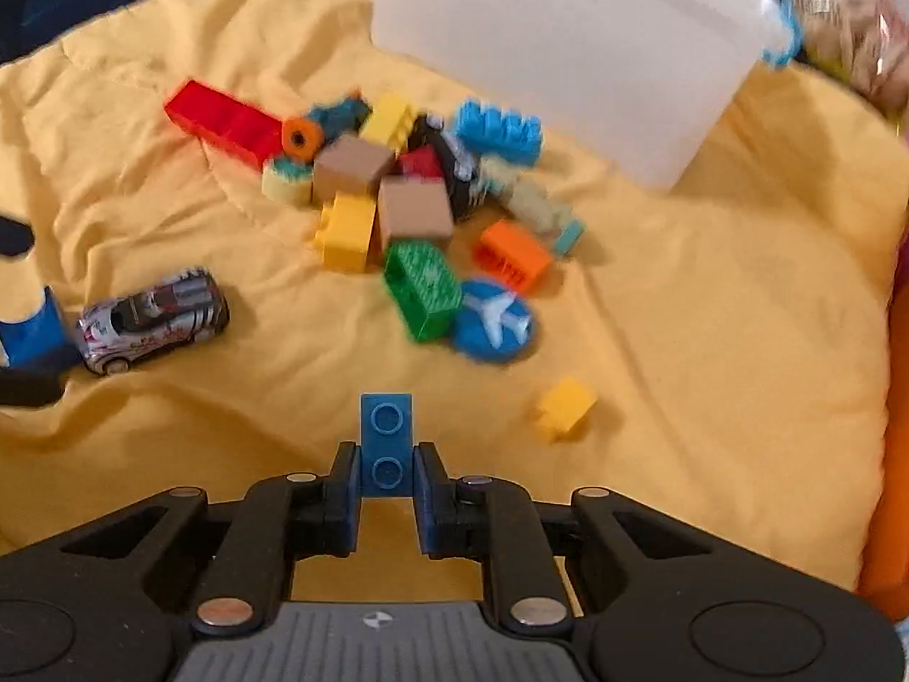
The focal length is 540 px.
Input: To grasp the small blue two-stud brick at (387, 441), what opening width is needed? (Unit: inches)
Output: 0.5 inches
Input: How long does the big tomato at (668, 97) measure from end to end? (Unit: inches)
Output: can't see any big tomato
